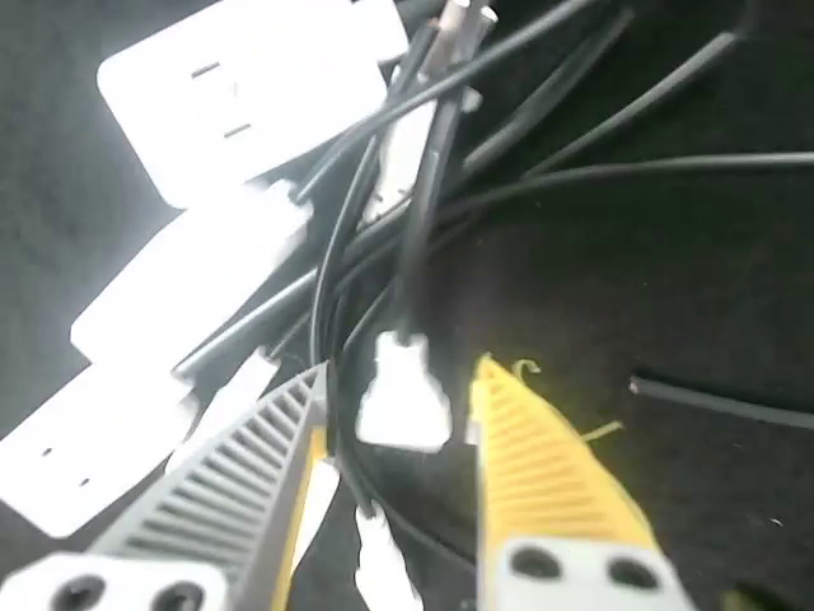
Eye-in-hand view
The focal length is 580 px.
<question>How long is the small white plug at [403, 410] at its longest point? Give it in mm.</question>
<answer>It's about 29 millimetres long.</answer>
<question>Before the grasp: does the small white plug at [403, 410] fit within a 40 millimetres grip aperture?</question>
<answer>yes</answer>
<question>Say the depth of the small white plug at [403, 410]. Give it in mm.</question>
<answer>138 millimetres from the camera.</answer>
